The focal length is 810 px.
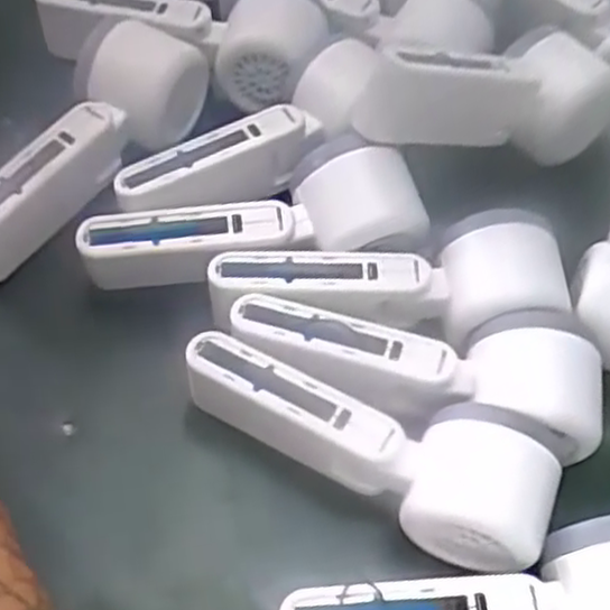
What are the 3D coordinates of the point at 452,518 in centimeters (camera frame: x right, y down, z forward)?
(5.8, 8.4, 31.5)

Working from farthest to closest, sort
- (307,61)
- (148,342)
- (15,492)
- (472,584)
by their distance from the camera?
(307,61) → (148,342) → (15,492) → (472,584)

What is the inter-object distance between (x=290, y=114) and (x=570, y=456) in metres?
0.21

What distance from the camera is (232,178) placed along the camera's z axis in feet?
1.37

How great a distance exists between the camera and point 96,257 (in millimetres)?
380

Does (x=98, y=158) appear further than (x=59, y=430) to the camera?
Yes

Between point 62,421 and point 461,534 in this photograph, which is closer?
point 461,534

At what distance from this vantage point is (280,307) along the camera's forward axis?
366 mm

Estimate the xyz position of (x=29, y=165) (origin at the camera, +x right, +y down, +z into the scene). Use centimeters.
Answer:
(-13.4, -6.7, 39.3)

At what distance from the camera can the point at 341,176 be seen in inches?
15.87

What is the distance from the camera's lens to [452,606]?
1.004ft

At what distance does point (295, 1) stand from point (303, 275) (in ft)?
0.52

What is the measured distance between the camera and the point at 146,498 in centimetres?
35.5

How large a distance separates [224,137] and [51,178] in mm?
89

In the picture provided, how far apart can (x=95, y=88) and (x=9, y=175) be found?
6.6 centimetres

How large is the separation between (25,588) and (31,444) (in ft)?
0.34

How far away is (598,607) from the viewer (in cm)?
30.3

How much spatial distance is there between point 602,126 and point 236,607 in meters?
0.33

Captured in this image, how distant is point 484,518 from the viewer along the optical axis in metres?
0.31

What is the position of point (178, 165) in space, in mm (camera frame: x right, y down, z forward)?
(-63, -68, 405)

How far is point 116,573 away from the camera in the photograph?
33.4cm

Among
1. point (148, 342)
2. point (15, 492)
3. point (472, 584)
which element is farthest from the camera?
point (148, 342)

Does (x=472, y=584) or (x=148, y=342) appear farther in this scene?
(x=148, y=342)
